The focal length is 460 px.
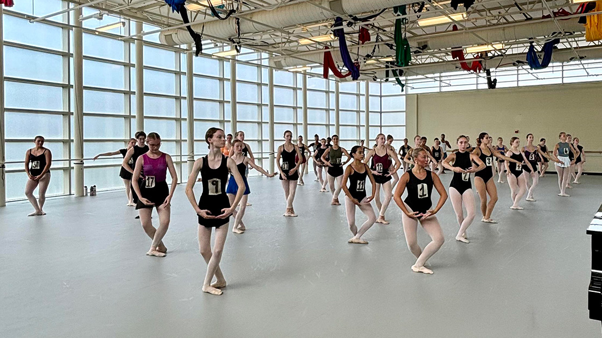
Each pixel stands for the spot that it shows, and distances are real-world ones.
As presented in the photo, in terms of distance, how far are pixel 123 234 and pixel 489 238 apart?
240 inches

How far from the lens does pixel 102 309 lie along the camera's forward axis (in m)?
4.23

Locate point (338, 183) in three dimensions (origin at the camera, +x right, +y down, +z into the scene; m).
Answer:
(0.96, 0.37, 11.83)

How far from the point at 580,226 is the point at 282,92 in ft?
58.3

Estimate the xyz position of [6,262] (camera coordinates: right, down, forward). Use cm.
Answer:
(-385, 122, 601)

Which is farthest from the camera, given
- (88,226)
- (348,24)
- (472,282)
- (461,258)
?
(348,24)

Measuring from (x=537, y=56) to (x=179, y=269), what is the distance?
1575cm

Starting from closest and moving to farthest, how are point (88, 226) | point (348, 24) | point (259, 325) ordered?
point (259, 325), point (88, 226), point (348, 24)

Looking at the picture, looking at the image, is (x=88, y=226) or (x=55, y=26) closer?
(x=88, y=226)

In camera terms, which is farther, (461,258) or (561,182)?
(561,182)

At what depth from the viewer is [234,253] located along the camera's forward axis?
6469 millimetres

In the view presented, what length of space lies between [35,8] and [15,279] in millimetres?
11709

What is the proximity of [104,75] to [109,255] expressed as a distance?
11.5m

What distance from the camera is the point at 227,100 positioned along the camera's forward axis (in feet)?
69.0

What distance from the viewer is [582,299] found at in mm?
4395

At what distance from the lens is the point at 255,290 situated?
4785 mm

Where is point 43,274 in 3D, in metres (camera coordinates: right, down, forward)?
(-3.05, 1.24, 5.45)

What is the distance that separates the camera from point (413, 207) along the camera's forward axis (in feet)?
17.8

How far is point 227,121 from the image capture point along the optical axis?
21062mm

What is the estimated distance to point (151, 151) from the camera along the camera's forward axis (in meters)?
5.97

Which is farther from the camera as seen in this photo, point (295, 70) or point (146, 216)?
point (295, 70)

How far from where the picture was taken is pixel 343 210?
10.7m

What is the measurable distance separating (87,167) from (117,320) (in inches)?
507
